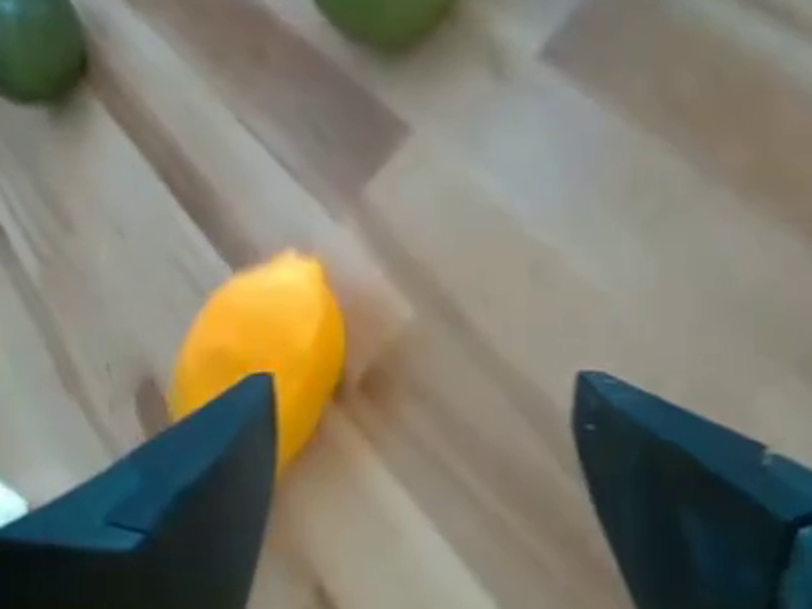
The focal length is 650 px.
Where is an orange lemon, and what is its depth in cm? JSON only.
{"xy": [260, 352], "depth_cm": 19.2}
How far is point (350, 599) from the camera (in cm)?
21.1
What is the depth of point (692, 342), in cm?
17.8
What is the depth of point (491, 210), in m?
0.21
